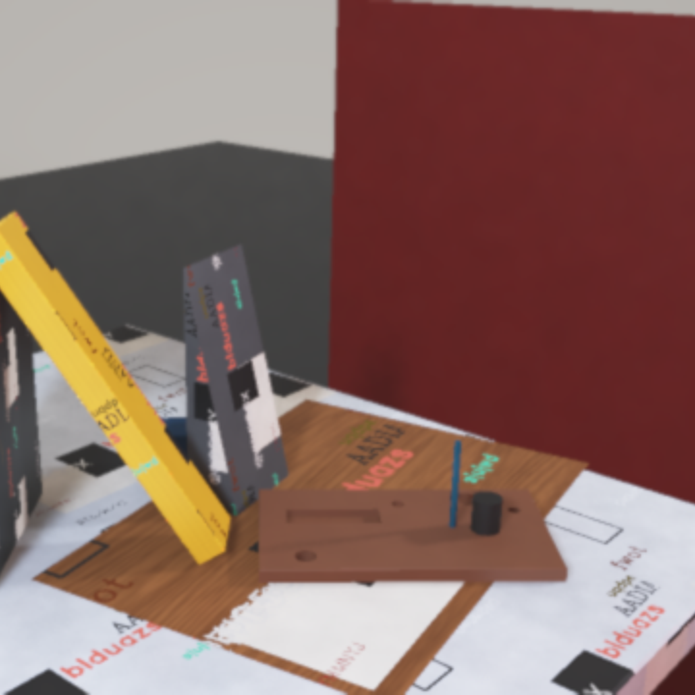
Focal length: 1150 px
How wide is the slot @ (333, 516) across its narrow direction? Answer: approx. 19 mm
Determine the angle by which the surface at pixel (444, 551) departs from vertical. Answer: approx. 90 deg
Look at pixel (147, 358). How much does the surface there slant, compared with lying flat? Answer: approx. 0 deg
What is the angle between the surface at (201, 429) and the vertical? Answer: approx. 0 deg
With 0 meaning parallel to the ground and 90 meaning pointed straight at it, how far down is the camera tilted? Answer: approx. 20 deg
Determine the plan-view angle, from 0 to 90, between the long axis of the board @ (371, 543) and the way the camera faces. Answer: approx. 85 deg
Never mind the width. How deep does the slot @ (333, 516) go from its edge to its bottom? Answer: approx. 5 mm
